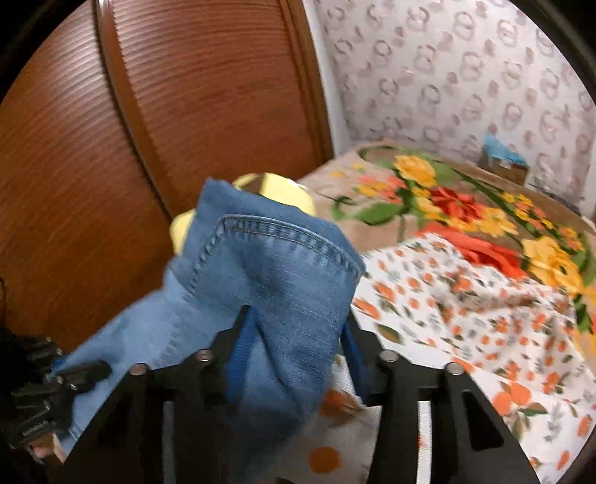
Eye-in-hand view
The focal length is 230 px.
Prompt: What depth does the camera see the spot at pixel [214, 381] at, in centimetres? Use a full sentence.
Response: The spot at pixel [214, 381] is at a depth of 6.7 cm.

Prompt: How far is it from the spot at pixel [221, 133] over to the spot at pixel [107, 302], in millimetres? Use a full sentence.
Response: As the crow flies, the spot at pixel [221, 133] to the spot at pixel [107, 302] is 579 mm.

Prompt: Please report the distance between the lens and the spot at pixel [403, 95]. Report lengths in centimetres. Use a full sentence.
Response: The spot at pixel [403, 95] is at a depth of 111.1 cm.

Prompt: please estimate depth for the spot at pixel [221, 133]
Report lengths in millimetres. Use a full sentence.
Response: The spot at pixel [221, 133] lies at roughly 633 mm from the camera.

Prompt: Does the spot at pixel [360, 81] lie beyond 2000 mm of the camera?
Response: Nope

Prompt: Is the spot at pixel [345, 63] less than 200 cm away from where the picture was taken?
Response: Yep

